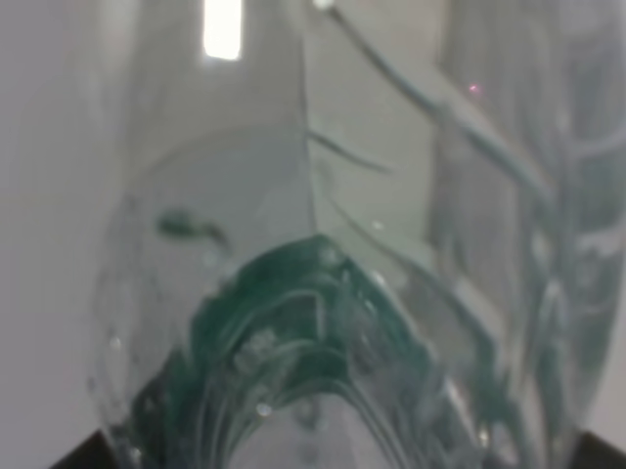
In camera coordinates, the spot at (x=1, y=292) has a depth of 0.213 m.
